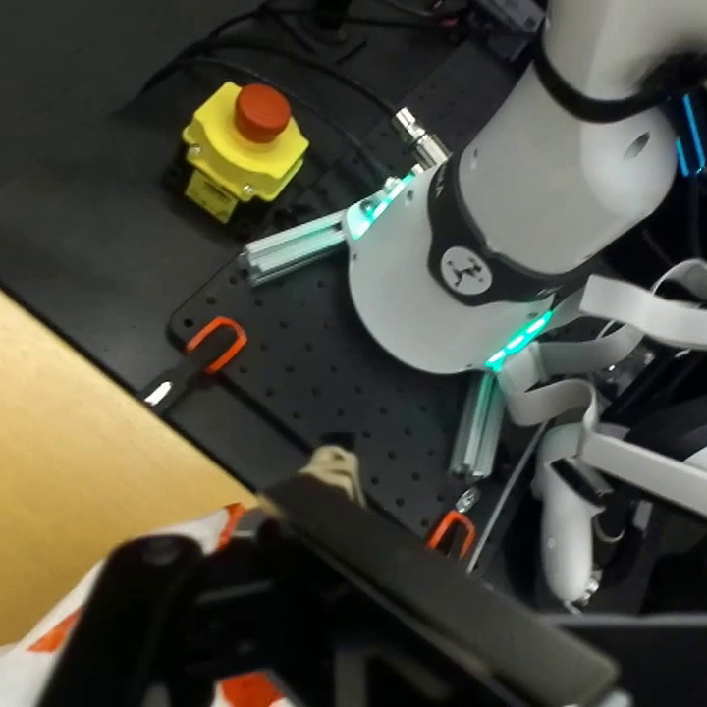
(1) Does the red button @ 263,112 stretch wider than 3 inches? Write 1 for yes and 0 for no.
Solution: 0
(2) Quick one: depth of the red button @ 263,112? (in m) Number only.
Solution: 0.500
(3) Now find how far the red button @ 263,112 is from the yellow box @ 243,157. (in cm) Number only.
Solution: 3.4
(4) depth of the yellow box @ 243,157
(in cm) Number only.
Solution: 50.6
